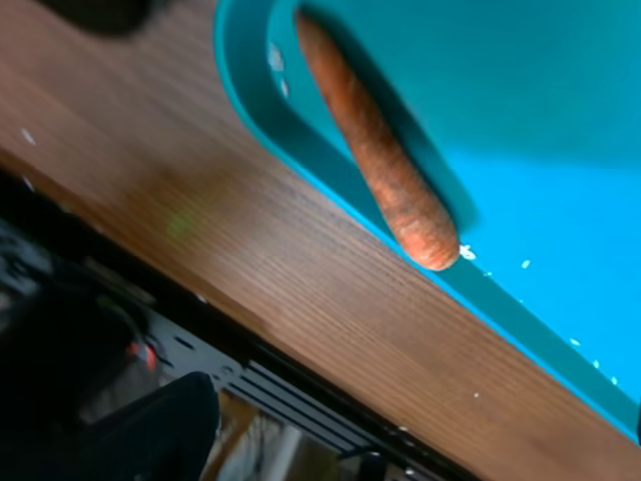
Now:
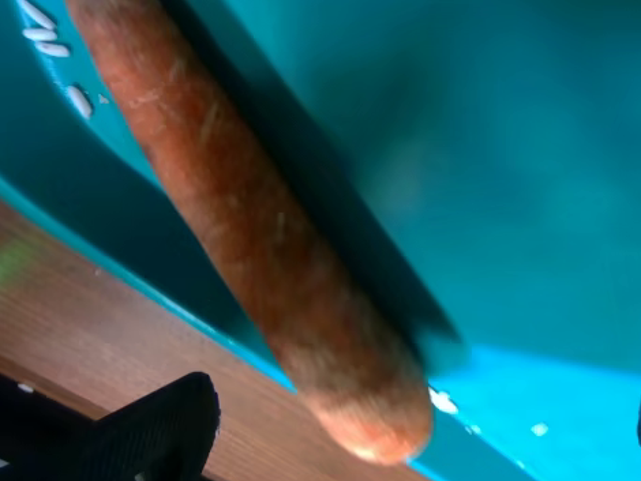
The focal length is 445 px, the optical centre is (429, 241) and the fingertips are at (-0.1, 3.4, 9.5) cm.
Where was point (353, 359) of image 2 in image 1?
[416, 196]
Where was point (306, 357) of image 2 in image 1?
[394, 195]
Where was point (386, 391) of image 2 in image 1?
[433, 218]
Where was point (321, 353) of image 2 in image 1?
[401, 192]
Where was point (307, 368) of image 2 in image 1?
[395, 202]
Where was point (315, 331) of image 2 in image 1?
[397, 179]
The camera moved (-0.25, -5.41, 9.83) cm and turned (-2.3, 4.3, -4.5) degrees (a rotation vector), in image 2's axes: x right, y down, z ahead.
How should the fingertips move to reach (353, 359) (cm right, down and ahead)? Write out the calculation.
Same point in image 1: (416, 196)
Lens distortion: small
With the camera's turn undone = (416, 196) rotated by (2.3, -4.3, 4.5) degrees = (387, 175)
Parallax in y = 175 - 359 = -184 px
Pixels from centre = 175 - 241 = -66 px
Depth = (focal length * move down - pixels from centre * move ahead) / parallax = (445 * (-5.41) - (-66) * 9.83) / (-184) = (-2407.45 - (-648.78)) / (-184) = -1758.67 / (-184) = 9.6 cm
Right of the camera = (x - centre x) * depth / focal length = (353 - 429) * 9.6 / 445 = -1.6 cm
Down from the camera = (y - centre y) * depth / focal length = (359 - 241) * 9.6 / 445 = 2.5 cm
From the fingertips = (right, down, depth) - fingertips = (-1.6, 2.5, 9.6) - (-0.1, 3.4, 9.5) = (-1.5, -0.9, 0.1) cm
Is that point where the fingertips would close? yes
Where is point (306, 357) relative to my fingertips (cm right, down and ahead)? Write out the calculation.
Same point in image 1: (394, 195)
Lens distortion: small
With the camera's turn undone = (394, 195) rotated by (2.3, -4.3, 4.5) degrees = (364, 172)
Parallax in y = 172 - 357 = -185 px
Pixels from centre = 172 - 241 = -69 px
Depth = (focal length * move down - pixels from centre * move ahead) / parallax = (445 * (-5.41) - (-69) * 9.83) / (-185) = (-2407.45 - (-678.27)) / (-185) = -1729.18 / (-185) = 9.3 cm
Right of the camera = (x - centre x) * depth / focal length = (306 - 429) * 9.3 / 445 = -2.6 cm
Down from the camera = (y - centre y) * depth / focal length = (357 - 241) * 9.3 / 445 = 2.4 cm
From the fingertips = (right, down, depth) - fingertips = (-2.6, 2.4, 9.3) - (-0.1, 3.4, 9.5) = (-2.5, -1.0, -0.2) cm
Is that point where the fingertips would close? maybe
